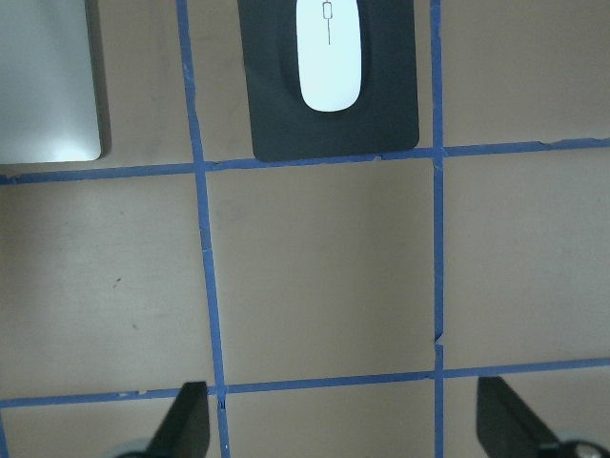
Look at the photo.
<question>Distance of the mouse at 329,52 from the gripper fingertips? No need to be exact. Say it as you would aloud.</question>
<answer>Three hundred twenty-seven millimetres.</answer>
